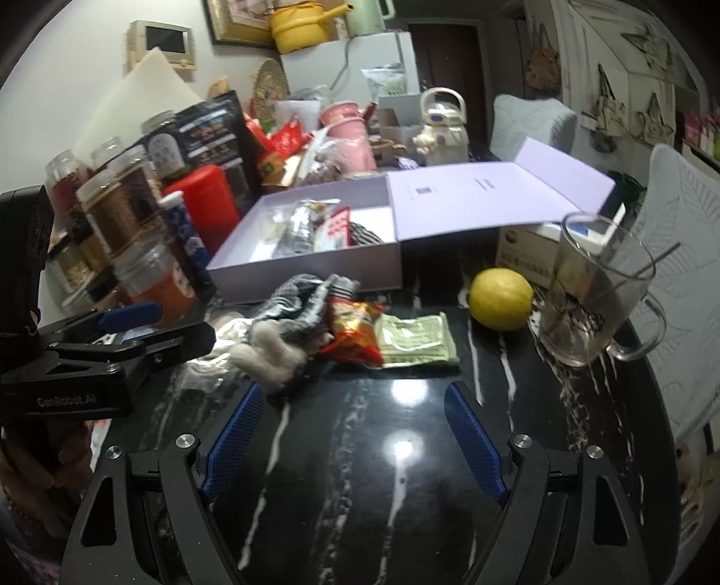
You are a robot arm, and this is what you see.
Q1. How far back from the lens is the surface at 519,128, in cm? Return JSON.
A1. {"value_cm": 55.7}

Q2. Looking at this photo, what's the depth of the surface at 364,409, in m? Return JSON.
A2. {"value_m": 0.204}

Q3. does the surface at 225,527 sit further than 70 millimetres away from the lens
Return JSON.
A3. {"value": true}

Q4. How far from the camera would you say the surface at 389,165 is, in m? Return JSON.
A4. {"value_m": 0.560}

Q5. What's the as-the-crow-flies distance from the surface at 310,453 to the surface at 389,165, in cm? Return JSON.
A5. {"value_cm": 57.9}

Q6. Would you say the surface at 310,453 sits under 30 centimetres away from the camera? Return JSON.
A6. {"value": true}

